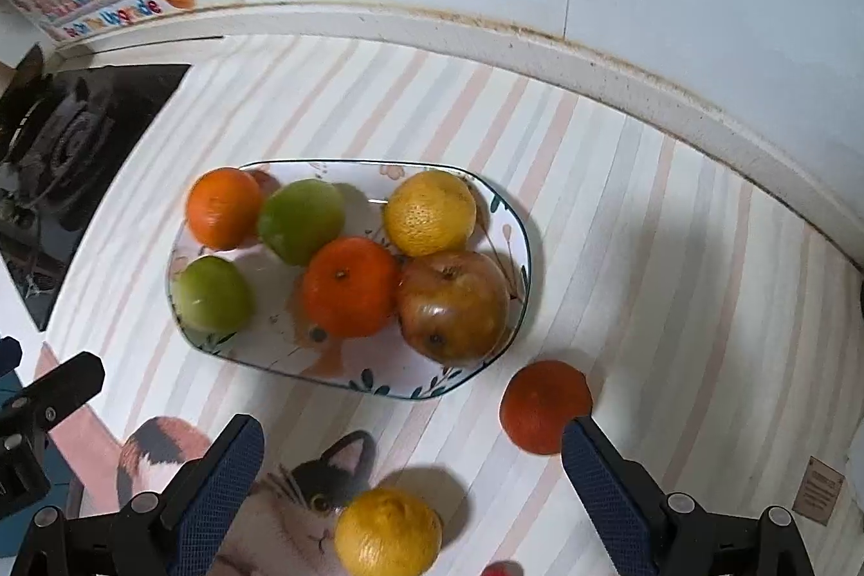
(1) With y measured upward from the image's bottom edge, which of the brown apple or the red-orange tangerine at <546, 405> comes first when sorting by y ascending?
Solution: The red-orange tangerine.
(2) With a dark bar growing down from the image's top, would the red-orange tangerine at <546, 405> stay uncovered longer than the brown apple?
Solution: Yes.
